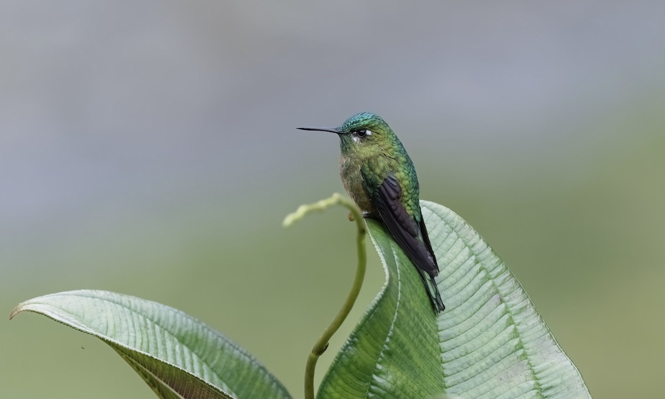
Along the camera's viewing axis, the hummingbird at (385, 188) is 357 mm out.
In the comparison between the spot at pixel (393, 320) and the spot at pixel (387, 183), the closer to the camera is the spot at pixel (393, 320).
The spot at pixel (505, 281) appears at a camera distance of 280 mm.
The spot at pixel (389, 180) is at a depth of 359 mm.
